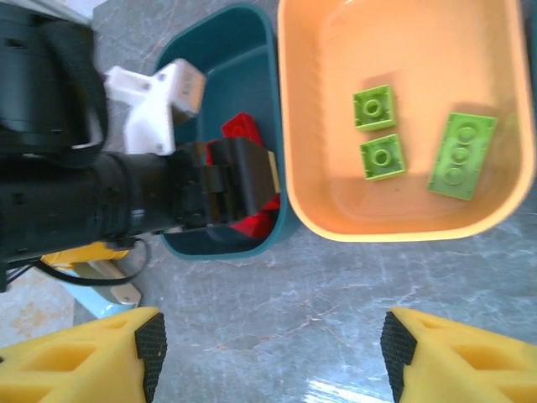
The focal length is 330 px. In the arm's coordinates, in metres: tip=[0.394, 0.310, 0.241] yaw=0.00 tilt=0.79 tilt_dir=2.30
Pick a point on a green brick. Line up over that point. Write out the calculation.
Green brick: at (466, 138)
Going straight down, the gripper lands at: (417, 262)
Offset right in the picture ≈ 0.042 m
Offset up in the picture ≈ 0.096 m
Picture right, in the arm's axes = (cos(yaw), sin(yaw)) = (cos(0.00), sin(0.00)) = (1.000, 0.000)
Picture up, in the arm's axes = (-sin(yaw), cos(yaw)) = (0.000, 1.000)
Move = offset right × picture right + offset up × picture up = 0.042 × (1.000, 0.000) + 0.096 × (0.000, 1.000) = (0.042, 0.096) m
New position = tip + move = (0.394, 0.310) + (0.042, 0.096) = (0.436, 0.406) m
Distance to move = √(0.042² + 0.096²) = 0.105 m
Lined up before the move (within 0.02 m)? 0.105 ≥ 0.02, so no
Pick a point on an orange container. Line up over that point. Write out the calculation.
Orange container: at (450, 54)
Going straight down, the gripper lands at: (417, 262)
Offset right in the picture ≈ 0.034 m
Offset up in the picture ≈ 0.170 m
Picture right, in the arm's axes = (cos(yaw), sin(yaw)) = (cos(0.00), sin(0.00)) = (1.000, 0.000)
Picture up, in the arm's axes = (-sin(yaw), cos(yaw)) = (0.000, 1.000)
Move = offset right × picture right + offset up × picture up = 0.034 × (1.000, 0.000) + 0.170 × (0.000, 1.000) = (0.034, 0.170) m
New position = tip + move = (0.394, 0.310) + (0.034, 0.170) = (0.428, 0.480) m
Distance to move = √(0.034² + 0.170²) = 0.173 m
Lined up before the move (within 0.02 m)? 0.173 ≥ 0.02, so no
